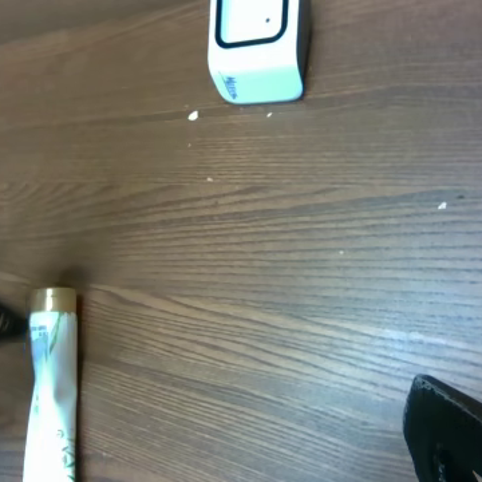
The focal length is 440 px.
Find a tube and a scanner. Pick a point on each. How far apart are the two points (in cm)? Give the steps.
Tube: at (52, 392), depth ≈ 42.6 cm
Scanner: at (257, 52), depth ≈ 40.3 cm
Gap in the image plane ≈ 38.0 cm
Depth gap = 42.6 − 40.3 = 2.3 cm
Straight-line distance = √(gap in the image plane² + depth gap²) = √(38.0² + 2.3²) = 38.1 cm
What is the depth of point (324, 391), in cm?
34.9
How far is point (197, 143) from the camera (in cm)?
48.1
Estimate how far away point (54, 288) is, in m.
0.465
